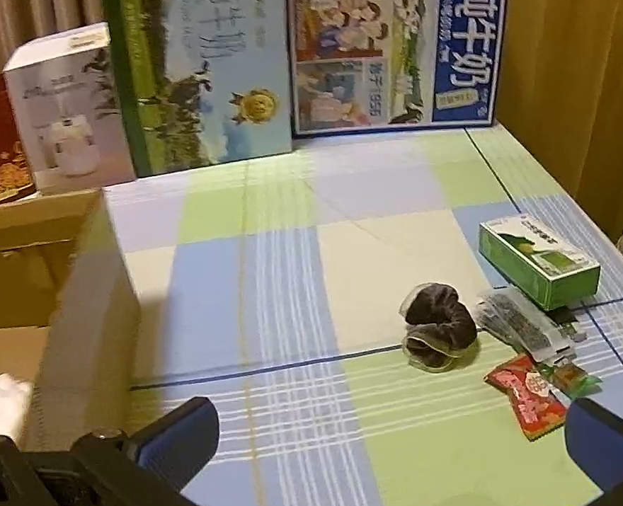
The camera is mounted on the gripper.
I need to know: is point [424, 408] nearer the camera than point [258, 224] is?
Yep
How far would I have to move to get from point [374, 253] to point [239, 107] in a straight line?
About 256 mm
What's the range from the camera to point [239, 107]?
About 617 mm
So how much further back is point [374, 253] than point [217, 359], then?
About 91 mm
